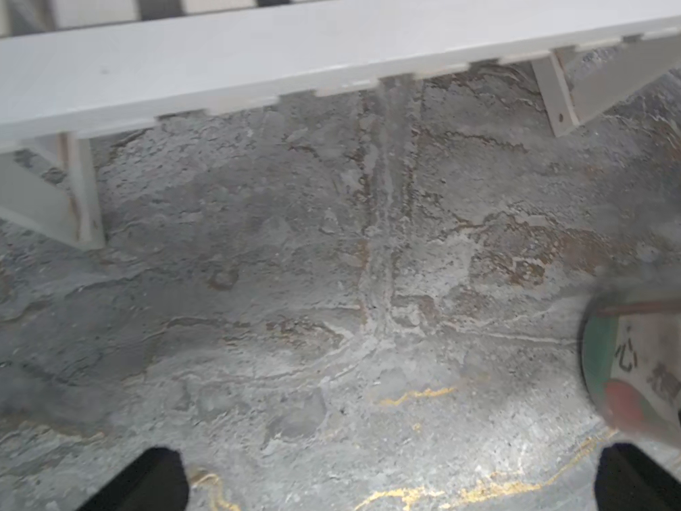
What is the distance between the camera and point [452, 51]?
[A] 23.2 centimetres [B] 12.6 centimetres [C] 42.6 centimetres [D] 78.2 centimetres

[B] 12.6 centimetres

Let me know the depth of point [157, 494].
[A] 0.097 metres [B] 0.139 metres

[A] 0.097 metres

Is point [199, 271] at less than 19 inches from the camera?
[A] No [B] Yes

[B] Yes

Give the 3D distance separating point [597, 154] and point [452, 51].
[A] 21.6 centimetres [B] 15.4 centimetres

[A] 21.6 centimetres

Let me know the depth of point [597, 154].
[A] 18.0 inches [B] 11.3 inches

[B] 11.3 inches

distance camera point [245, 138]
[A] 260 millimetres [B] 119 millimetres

[A] 260 millimetres

